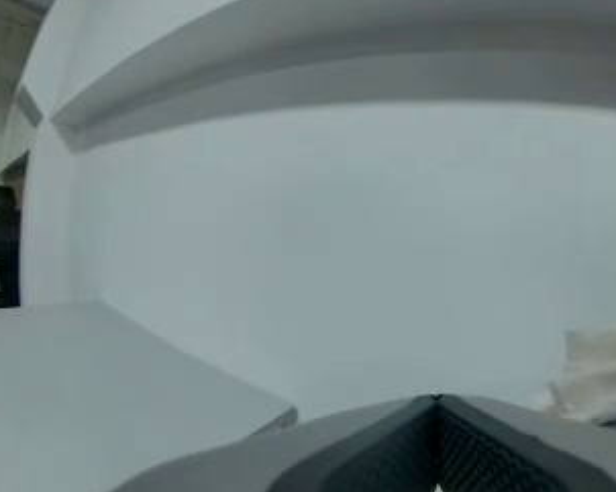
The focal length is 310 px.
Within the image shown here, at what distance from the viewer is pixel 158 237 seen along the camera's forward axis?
91.0cm

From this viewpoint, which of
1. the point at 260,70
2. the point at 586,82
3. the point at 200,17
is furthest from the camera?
the point at 260,70

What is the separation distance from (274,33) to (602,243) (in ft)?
2.31

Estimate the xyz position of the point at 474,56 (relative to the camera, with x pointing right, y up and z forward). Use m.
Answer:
(0.231, 0.302, 0.383)

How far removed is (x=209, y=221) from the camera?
2.470 feet

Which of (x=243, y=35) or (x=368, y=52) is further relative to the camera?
(x=243, y=35)

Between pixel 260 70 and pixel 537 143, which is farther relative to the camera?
pixel 260 70

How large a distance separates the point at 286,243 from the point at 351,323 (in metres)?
0.19

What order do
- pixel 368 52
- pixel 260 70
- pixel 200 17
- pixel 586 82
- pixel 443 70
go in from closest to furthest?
pixel 586 82 → pixel 443 70 → pixel 368 52 → pixel 200 17 → pixel 260 70

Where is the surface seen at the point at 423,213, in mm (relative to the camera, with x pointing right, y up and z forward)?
(168, 50, 438)

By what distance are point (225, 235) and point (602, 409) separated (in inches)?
27.86

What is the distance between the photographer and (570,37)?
28.9 centimetres

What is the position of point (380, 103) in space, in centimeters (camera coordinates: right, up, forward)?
(10.7, 23.9, 48.1)

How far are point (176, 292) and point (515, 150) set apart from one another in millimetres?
849

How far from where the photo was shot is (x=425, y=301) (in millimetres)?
441

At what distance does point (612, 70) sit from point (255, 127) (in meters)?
0.66

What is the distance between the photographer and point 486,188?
378mm

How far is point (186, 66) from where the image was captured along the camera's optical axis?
800 mm

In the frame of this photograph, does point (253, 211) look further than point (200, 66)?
No

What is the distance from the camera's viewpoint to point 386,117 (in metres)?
0.47

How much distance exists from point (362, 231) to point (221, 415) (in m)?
0.43

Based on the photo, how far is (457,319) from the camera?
1.346ft

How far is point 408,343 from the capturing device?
1.514 ft
